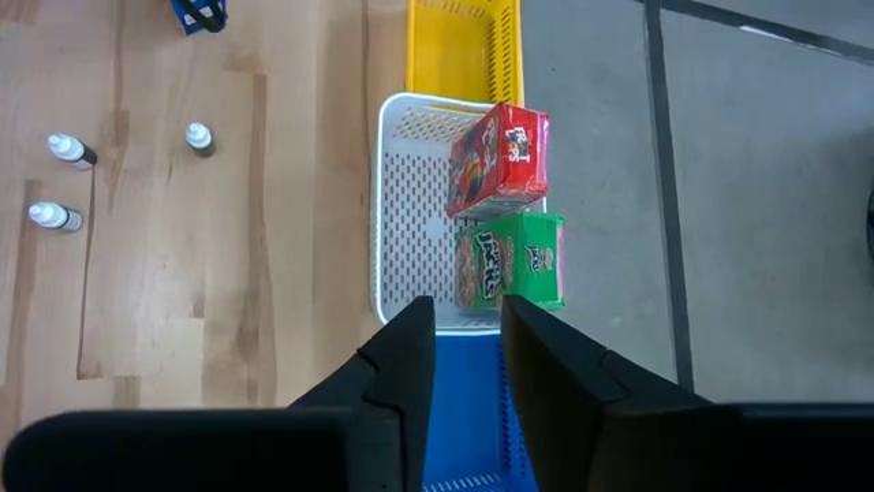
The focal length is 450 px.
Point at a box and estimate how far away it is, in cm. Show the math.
Pixel: (499, 152)
Edge pixels: (496, 215), (499, 104)
Apparent span = sqrt((499 - 496)^2 + (215 - 104)^2) = 111 px
Actual span ≈ 9.2 cm
Depth = focal length * actual span / apparent span = 450 * 9.2 / 111 = 37.3 cm
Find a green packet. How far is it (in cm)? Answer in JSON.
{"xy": [511, 248], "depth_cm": 34.5}
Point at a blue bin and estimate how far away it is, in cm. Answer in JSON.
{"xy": [474, 453], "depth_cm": 42.6}
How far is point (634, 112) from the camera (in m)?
1.67
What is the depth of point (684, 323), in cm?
161.6
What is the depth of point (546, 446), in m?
0.08
